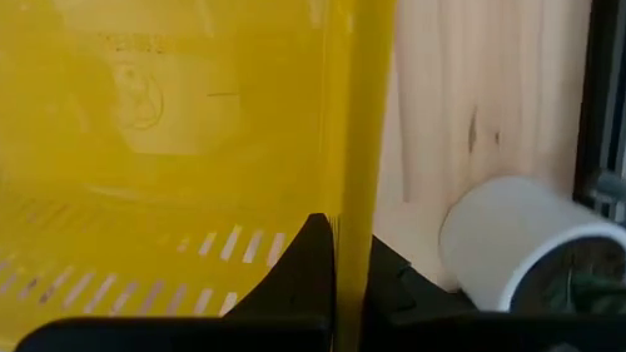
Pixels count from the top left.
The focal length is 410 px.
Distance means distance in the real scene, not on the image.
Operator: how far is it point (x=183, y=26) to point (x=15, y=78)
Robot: 9.3 cm.
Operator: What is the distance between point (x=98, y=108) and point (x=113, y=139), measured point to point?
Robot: 1.7 cm.
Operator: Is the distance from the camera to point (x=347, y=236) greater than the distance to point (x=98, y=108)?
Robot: No.
